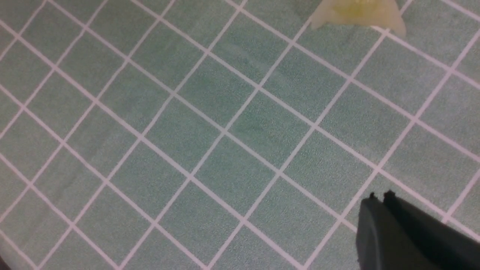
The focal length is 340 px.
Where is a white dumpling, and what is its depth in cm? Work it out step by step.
Pixel: (362, 12)
Edges: (314, 11), (402, 19)
Size in the image = √((402 − 314)² + (19 − 11)²) = 88 px
Physical size ≈ 5.8 cm
Distance = focal length × physical size / size in the image = 340 × 5.8 / 88 = 22.4 cm
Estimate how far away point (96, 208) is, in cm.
24.4
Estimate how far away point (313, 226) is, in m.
0.217
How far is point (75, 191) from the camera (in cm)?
24.9
